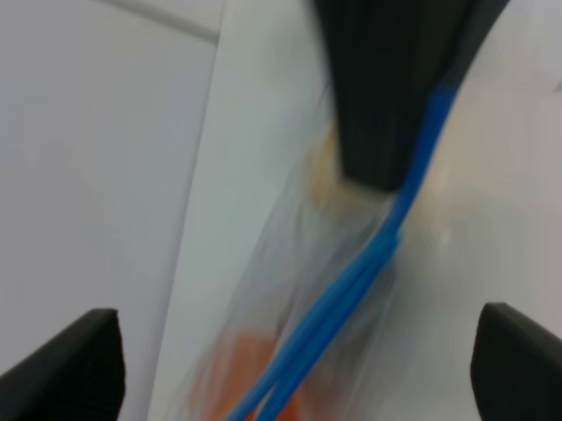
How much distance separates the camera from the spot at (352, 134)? Roughly 14.7 cm.
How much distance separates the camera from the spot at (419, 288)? Roughly 28.9 cm.
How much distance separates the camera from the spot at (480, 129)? Roughly 27.5 cm.
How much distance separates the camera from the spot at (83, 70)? Roughly 49.7 cm.
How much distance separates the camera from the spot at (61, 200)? Roughly 48.1 cm.
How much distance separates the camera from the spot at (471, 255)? Roughly 27.1 cm.
